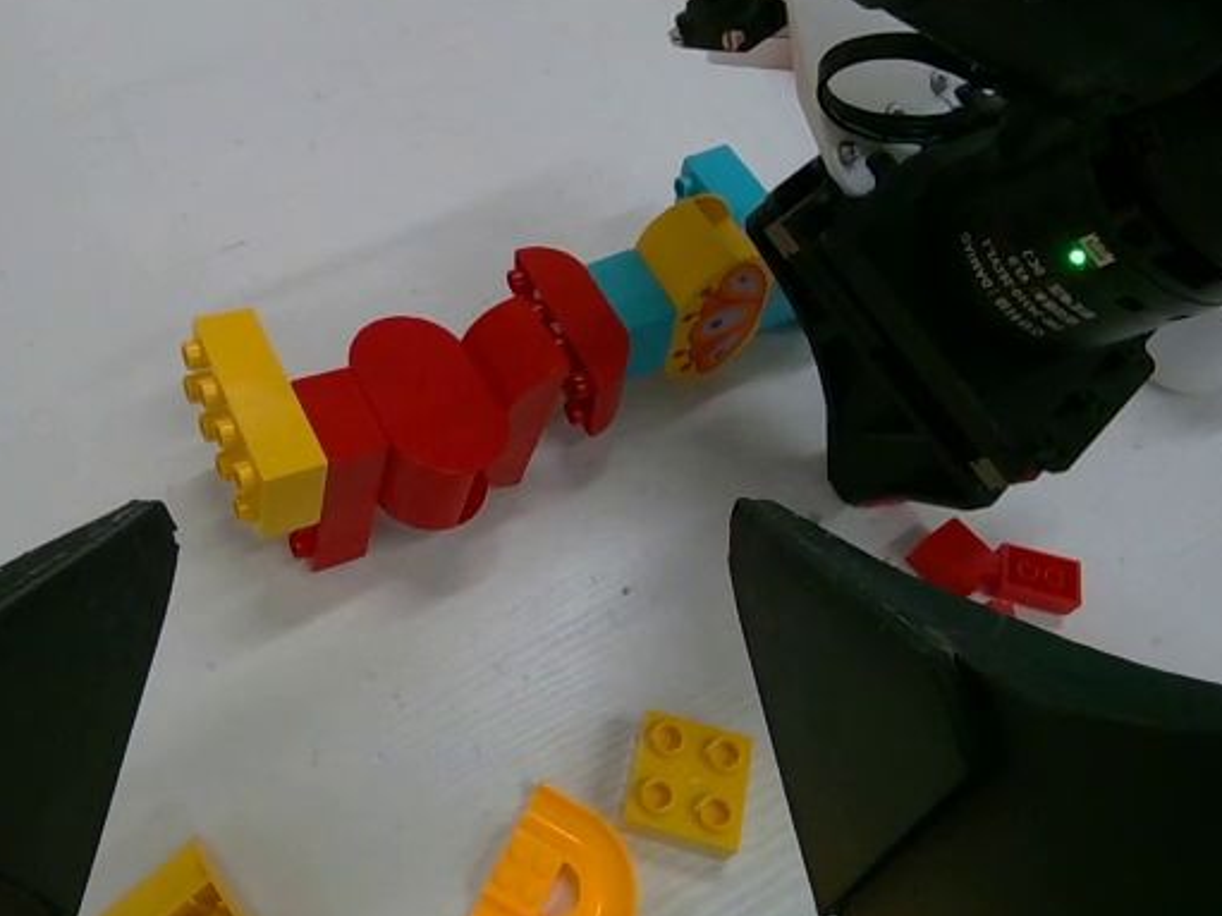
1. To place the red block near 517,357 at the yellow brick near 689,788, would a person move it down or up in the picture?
down
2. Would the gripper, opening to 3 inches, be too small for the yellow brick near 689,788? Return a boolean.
false
